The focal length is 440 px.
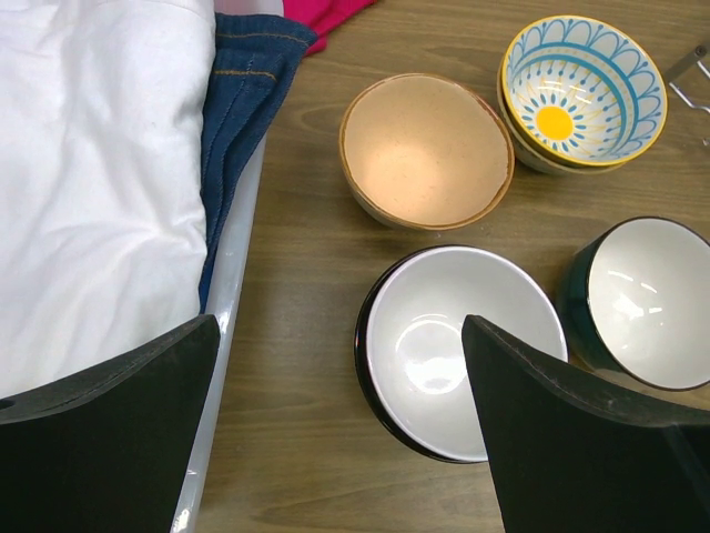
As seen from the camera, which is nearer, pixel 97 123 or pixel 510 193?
pixel 97 123

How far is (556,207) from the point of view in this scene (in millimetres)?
354

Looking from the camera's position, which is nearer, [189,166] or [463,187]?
[189,166]

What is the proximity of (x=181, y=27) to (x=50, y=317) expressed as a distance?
5.80 inches

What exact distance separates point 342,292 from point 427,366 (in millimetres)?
79

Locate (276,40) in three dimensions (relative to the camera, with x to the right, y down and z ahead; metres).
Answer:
(-0.041, -0.117, 0.218)

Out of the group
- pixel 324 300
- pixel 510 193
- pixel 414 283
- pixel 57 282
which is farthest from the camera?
pixel 510 193

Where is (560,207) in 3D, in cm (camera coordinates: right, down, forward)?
(16.6, -5.3, 35.4)

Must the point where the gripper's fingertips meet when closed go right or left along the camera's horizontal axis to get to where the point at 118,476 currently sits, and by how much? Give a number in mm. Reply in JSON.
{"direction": "left", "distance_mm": 43}

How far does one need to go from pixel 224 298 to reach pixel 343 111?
0.21 metres

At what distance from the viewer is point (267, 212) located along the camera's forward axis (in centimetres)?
31.9

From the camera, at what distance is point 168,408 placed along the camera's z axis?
4.38 inches

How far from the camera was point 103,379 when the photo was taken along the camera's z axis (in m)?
0.09

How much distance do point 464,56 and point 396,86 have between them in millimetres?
126

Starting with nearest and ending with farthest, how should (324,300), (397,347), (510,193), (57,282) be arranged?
(57,282) < (397,347) < (324,300) < (510,193)

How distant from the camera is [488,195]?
284mm

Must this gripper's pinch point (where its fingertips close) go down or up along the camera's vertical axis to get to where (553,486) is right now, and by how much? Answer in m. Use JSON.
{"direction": "down", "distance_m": 0.023}

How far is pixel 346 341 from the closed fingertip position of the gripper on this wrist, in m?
0.16

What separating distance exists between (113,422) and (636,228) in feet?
1.05

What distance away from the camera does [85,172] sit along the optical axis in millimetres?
206

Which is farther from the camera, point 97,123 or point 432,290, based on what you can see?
point 432,290

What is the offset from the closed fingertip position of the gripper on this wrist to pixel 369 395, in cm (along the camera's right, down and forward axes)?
(1.3, 4.6, 7.6)

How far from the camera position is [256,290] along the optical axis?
1.000 ft

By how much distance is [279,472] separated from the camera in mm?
280

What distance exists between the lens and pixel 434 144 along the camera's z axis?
0.33 meters

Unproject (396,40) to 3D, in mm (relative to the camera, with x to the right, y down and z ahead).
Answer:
(33, -198, 369)

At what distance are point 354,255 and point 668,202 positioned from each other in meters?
0.28
